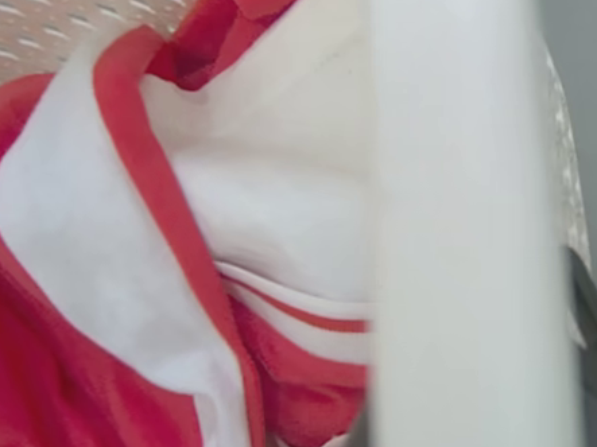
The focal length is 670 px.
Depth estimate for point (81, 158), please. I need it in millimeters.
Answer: Approximately 175 millimeters
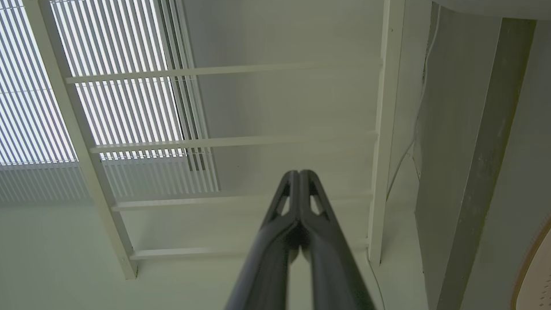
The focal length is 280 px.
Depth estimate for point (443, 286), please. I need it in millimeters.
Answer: Approximately 820 millimeters
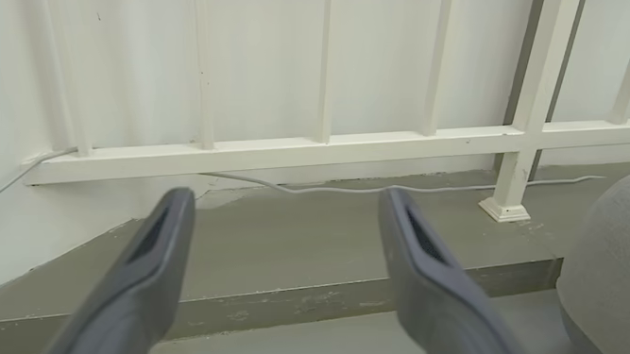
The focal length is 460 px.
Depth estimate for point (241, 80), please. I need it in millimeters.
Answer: Approximately 954 millimeters
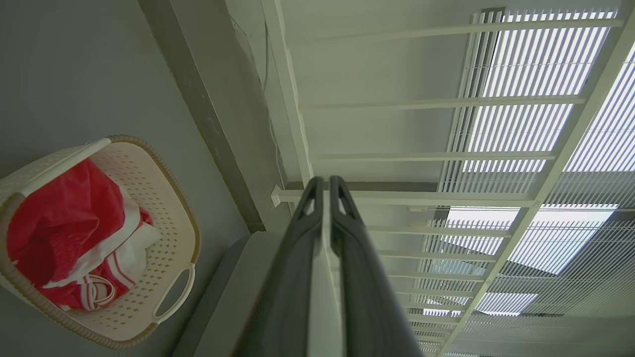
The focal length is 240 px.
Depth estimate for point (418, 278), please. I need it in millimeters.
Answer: Approximately 1262 millimeters
